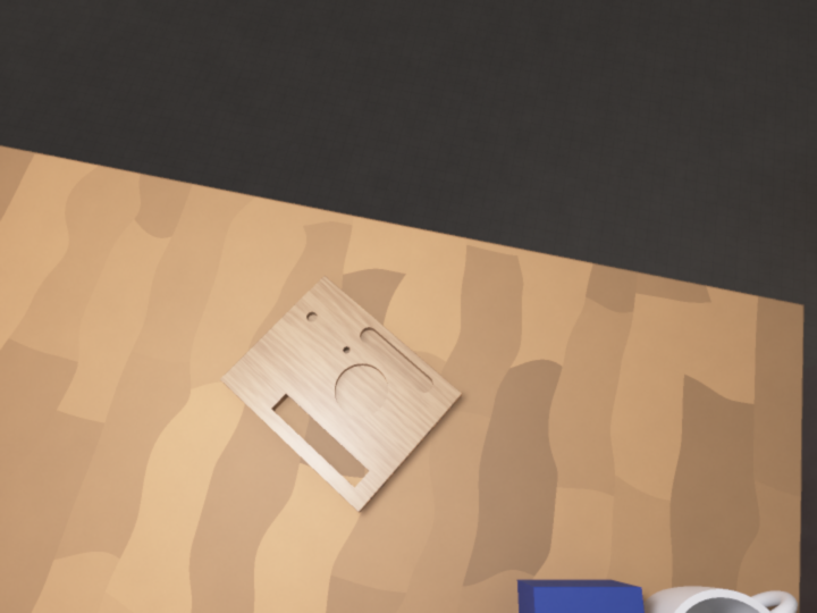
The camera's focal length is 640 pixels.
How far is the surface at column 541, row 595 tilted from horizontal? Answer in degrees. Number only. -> 0
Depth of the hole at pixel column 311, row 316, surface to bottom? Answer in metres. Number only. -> 0.009
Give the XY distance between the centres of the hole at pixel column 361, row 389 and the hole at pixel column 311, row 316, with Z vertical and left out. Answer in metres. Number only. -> 0.080
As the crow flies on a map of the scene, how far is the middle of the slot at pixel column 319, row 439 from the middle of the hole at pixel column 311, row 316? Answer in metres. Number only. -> 0.108
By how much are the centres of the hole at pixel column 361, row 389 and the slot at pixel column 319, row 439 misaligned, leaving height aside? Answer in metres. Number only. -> 0.054
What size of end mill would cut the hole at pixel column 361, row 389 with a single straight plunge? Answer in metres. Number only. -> 0.046
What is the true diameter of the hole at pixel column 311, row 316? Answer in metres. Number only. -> 0.010
